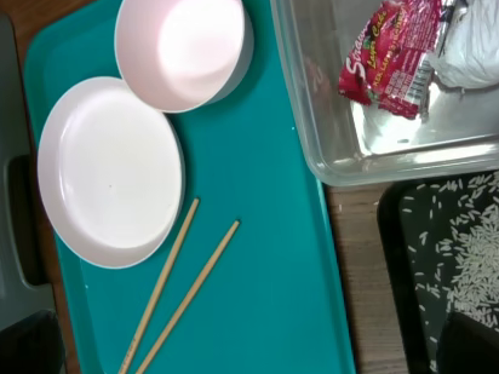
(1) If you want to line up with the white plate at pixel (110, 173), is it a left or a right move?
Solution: Left.
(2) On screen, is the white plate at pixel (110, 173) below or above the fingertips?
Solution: Above.
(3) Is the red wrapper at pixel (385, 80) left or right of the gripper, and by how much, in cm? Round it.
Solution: 9cm right.
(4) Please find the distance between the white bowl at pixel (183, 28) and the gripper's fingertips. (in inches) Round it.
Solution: About 12in.
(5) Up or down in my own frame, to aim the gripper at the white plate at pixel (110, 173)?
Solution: Down.
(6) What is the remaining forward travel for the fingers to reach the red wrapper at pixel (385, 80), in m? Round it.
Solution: About 0.20m.
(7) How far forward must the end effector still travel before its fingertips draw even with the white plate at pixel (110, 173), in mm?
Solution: About 303mm.
